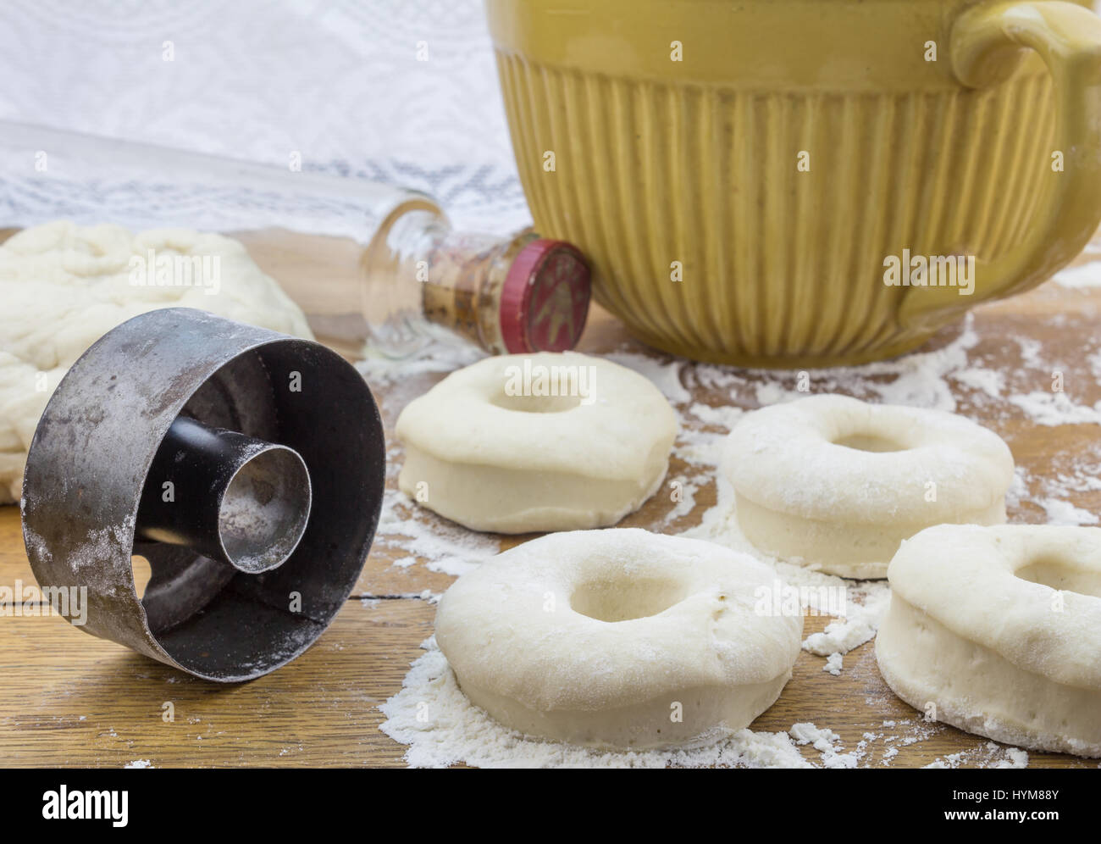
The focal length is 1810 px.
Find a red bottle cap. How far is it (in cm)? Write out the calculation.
Pixel: (545, 297)
Opposite edges: (531, 351), (560, 241)
Size in the image = sqrt((560 - 531)**2 + (351 - 241)**2) = 114 px
Physical size ~ 3.1 cm
Depth = focal length * physical size / size in the image = 1810 * 3.1 / 114 = 49.2 cm
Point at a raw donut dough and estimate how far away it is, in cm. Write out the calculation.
Pixel: (617, 637)
Opposite edges: (436, 630), (796, 644)
Size in the image = sqrt((796 - 436)**2 + (644 - 630)**2) = 360 px
Physical size ~ 7.0 cm
Depth = focal length * physical size / size in the image = 1810 * 7.0 / 360 = 35.2 cm
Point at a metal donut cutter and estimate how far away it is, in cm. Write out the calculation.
Pixel: (207, 489)
Opposite edges: (108, 334), (307, 648)
Size in the image = sqrt((307 - 108)**2 + (648 - 334)**2) = 372 px
Physical size ~ 7.4 cm
Depth = focal length * physical size / size in the image = 1810 * 7.4 / 372 = 36.0 cm
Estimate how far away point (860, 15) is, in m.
0.425
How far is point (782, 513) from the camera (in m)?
0.403
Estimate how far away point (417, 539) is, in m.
0.421
